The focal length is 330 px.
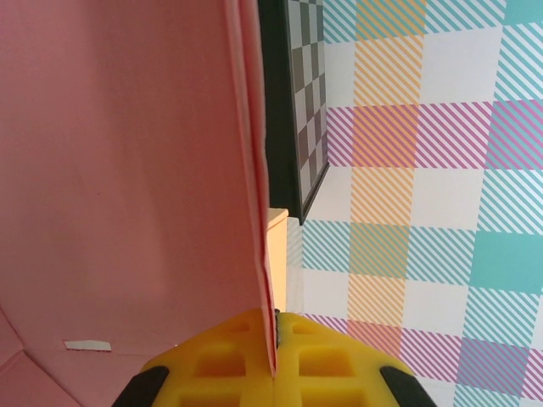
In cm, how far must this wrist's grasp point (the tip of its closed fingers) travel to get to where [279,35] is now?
26.6

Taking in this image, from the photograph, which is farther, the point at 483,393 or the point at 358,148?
the point at 483,393

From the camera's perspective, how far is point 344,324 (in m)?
0.575

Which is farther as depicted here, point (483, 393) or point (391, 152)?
point (483, 393)

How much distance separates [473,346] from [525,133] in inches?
12.76

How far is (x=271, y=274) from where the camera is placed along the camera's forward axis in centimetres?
27.8

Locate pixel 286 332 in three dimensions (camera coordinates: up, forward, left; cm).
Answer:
(-2.9, 7.6, -0.4)

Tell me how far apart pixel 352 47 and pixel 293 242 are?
11.46 inches

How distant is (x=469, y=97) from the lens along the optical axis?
43.0cm

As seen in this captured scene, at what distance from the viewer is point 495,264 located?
0.472 meters

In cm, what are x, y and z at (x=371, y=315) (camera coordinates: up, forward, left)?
(-18.4, 55.5, -17.3)

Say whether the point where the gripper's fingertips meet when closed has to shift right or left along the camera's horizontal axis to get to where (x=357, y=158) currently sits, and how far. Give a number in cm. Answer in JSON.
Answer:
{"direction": "right", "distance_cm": 13.3}

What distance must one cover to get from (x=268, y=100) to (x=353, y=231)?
28.9cm

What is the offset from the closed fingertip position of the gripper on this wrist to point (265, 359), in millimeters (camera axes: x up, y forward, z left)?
(5, -28, 2)

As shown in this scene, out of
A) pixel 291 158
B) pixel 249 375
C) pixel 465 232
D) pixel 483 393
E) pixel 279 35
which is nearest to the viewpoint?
pixel 249 375

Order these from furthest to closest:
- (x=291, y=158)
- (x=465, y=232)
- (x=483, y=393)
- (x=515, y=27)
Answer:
1. (x=483, y=393)
2. (x=465, y=232)
3. (x=515, y=27)
4. (x=291, y=158)

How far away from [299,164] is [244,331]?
0.282 metres

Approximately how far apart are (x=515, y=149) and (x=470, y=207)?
0.298 feet

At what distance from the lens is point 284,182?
13.89 inches

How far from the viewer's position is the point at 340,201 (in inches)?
20.55

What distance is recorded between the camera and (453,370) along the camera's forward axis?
534mm

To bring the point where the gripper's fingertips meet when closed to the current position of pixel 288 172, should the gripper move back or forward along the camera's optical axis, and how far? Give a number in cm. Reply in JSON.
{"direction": "forward", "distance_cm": 25.4}

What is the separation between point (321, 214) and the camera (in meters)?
0.538

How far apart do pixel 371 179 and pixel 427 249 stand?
0.444 feet

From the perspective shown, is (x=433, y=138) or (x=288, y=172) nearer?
(x=288, y=172)

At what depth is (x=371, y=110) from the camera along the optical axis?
47.4 centimetres

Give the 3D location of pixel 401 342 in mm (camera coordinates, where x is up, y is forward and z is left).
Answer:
(-230, 550, -223)
